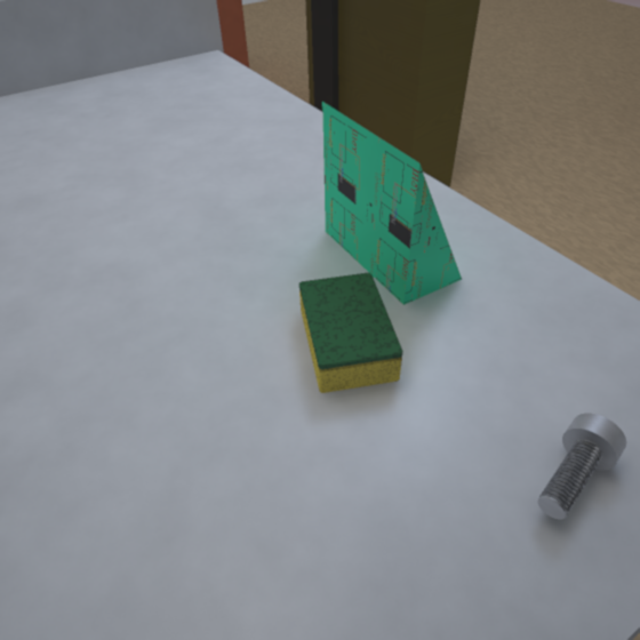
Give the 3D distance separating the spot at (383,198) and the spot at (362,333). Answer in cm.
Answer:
13
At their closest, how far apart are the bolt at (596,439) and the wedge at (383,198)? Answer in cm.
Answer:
19
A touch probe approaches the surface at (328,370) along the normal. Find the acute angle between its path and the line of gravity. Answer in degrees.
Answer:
88
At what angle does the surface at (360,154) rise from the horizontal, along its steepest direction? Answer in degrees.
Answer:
90
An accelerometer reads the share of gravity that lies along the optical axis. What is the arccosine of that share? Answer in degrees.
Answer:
46
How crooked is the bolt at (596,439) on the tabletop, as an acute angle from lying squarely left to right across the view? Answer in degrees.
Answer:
47
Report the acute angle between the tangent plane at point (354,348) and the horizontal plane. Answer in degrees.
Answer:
0
